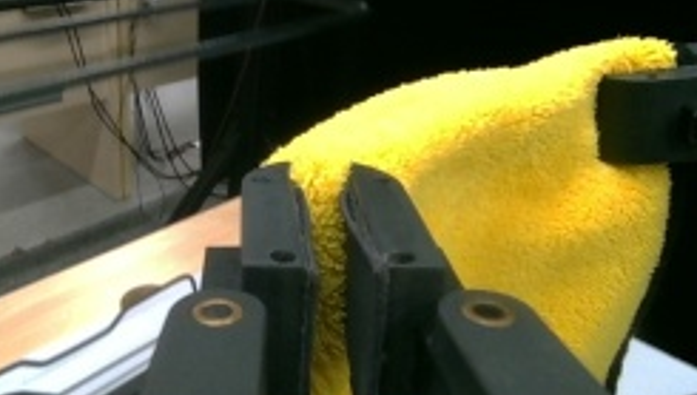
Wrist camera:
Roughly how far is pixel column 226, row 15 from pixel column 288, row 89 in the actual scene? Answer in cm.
25.3 centimeters
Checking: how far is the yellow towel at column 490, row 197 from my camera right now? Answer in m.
0.167 meters
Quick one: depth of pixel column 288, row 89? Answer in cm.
161.8 centimeters
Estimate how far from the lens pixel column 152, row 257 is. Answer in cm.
55.8 centimeters
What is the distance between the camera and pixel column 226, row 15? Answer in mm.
1491 millimeters
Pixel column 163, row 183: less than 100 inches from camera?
yes
